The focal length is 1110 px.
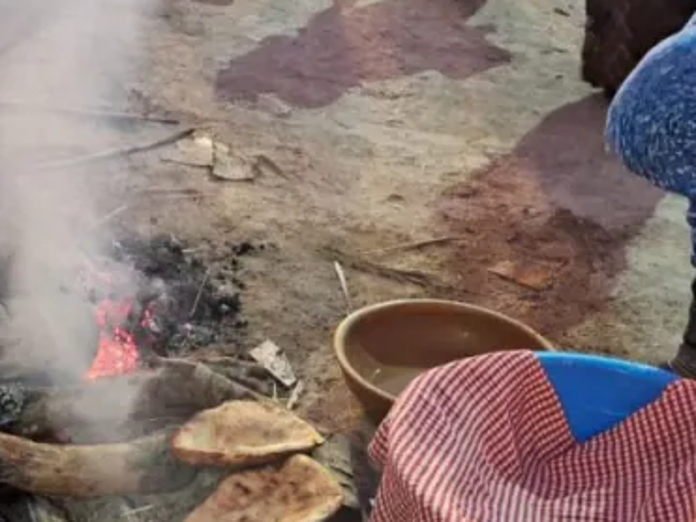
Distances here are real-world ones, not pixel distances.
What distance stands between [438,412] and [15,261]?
4.74 feet

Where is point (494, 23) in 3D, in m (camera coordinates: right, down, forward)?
(0.82, -1.32, 6.25)

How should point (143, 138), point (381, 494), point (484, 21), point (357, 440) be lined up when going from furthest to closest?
point (484, 21), point (143, 138), point (357, 440), point (381, 494)

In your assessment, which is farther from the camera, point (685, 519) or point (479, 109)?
point (479, 109)

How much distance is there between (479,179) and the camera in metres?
4.65

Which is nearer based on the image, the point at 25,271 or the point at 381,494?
the point at 381,494

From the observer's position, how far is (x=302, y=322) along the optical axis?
142 inches

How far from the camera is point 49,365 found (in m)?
3.16

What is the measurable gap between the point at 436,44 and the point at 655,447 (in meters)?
3.54

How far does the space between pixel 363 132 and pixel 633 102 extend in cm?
269

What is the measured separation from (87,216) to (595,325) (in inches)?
70.5

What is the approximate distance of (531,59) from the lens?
230 inches

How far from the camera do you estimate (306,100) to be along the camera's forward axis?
17.0 feet

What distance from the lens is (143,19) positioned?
5.94 metres

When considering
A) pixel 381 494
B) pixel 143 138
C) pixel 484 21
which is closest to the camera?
pixel 381 494

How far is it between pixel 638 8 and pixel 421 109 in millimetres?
1065

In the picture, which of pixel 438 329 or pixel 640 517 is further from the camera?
pixel 438 329

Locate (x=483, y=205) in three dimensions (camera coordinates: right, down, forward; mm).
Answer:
(539, -220, 4447)

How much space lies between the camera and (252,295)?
369 centimetres

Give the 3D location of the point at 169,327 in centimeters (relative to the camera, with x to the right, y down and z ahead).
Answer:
(-55, 21, 341)

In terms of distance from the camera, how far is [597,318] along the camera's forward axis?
379cm

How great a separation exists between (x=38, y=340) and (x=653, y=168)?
1.79m

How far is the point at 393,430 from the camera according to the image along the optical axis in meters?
2.50
